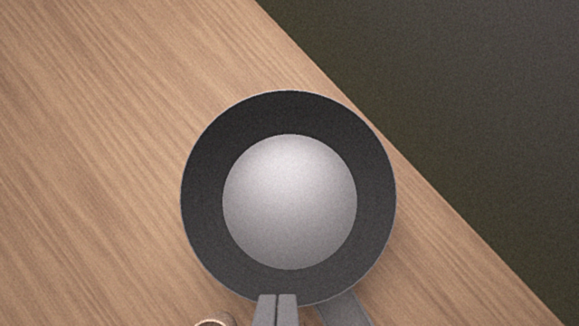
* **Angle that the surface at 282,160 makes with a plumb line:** 90 degrees
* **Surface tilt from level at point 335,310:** 0 degrees
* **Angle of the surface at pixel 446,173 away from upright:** 0 degrees
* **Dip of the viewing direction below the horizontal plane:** 80 degrees
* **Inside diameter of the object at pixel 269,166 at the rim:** 240 millimeters
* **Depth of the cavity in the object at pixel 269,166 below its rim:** 127 millimeters
